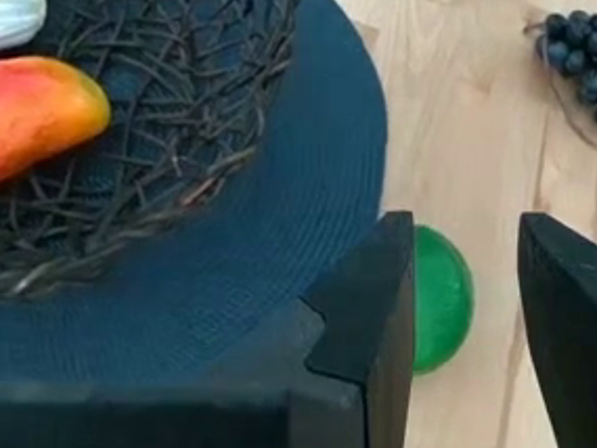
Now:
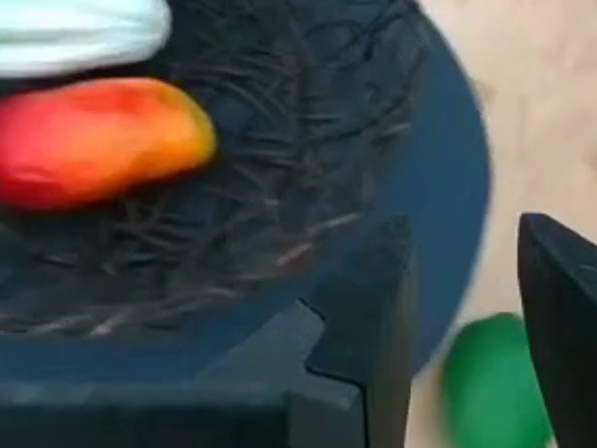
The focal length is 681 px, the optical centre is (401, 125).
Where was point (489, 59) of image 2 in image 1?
[369, 2]
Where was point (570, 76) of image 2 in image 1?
[448, 8]
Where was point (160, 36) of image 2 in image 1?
[38, 16]
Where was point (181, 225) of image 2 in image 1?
[90, 194]
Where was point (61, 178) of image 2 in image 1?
out of view
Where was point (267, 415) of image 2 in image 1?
on the gripper
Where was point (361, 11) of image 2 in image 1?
out of view
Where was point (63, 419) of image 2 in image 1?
on the gripper
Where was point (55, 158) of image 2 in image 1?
out of view
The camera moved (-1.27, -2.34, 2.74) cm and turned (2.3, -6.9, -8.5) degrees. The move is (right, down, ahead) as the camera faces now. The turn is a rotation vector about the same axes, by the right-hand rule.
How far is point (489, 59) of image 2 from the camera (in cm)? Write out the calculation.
Match in image 1: (369, 2)
Lens distortion: small
With the camera's turn undone = (369, 2) rotated by (-2.3, 6.9, 8.5) degrees = (467, 32)
Parallax in y = 32 - 59 = -27 px
Pixels from centre = 32 - 125 = -93 px
Depth = (focal length * move down - pixels from centre * move ahead) / parallax = (681 * (-2.34) - (-93) * 2.74) / (-27) = (-1593.54 - (-254.82)) / (-27) = -1338.72 / (-27) = 49.6 cm
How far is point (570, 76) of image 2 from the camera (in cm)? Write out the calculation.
Match in image 1: (448, 8)
Lens distortion: small
With the camera's turn undone = (448, 8) rotated by (-2.3, 6.9, 8.5) degrees = (546, 49)
Parallax in y = 49 - 76 = -27 px
Pixels from centre = 49 - 125 = -76 px
Depth = (focal length * move down - pixels from centre * move ahead) / parallax = (681 * (-2.34) - (-76) * 2.74) / (-27) = (-1593.54 - (-208.24)) / (-27) = -1385.3 / (-27) = 51.3 cm
